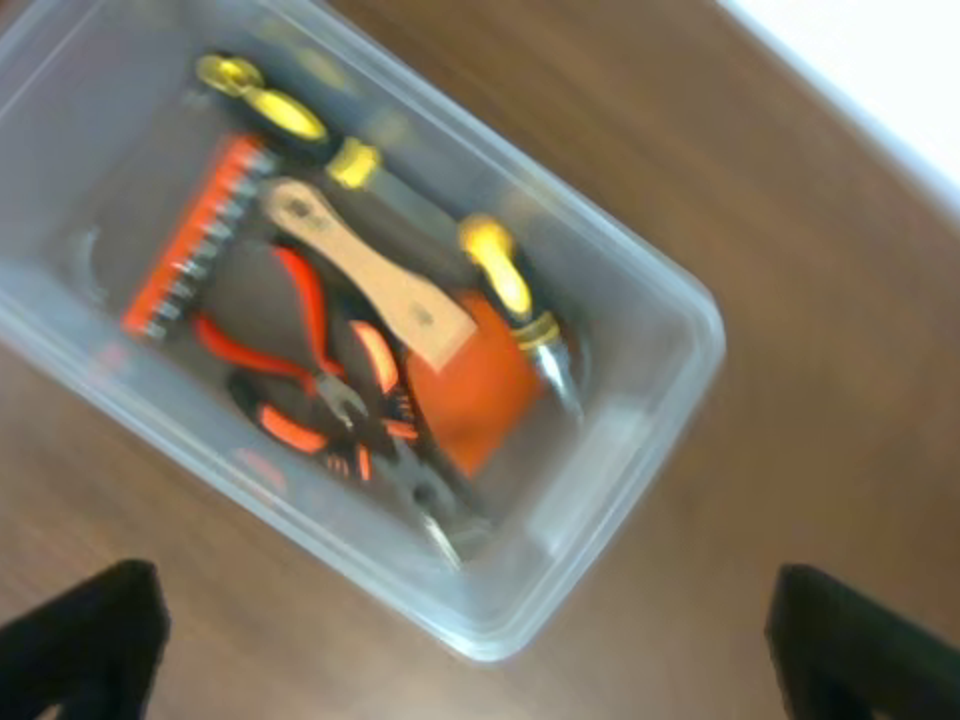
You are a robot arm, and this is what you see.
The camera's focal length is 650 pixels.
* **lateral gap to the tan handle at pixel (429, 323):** Left by 2 cm.
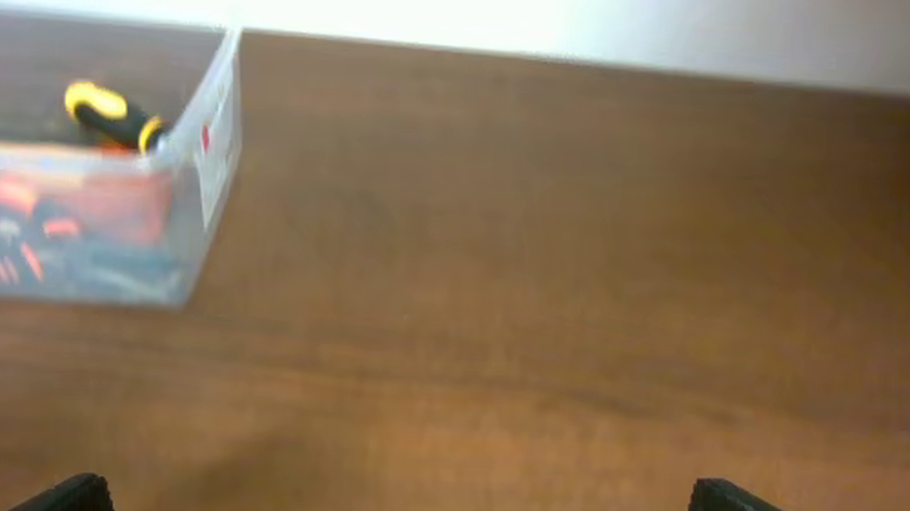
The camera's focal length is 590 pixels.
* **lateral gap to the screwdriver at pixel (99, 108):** Left by 20 cm.
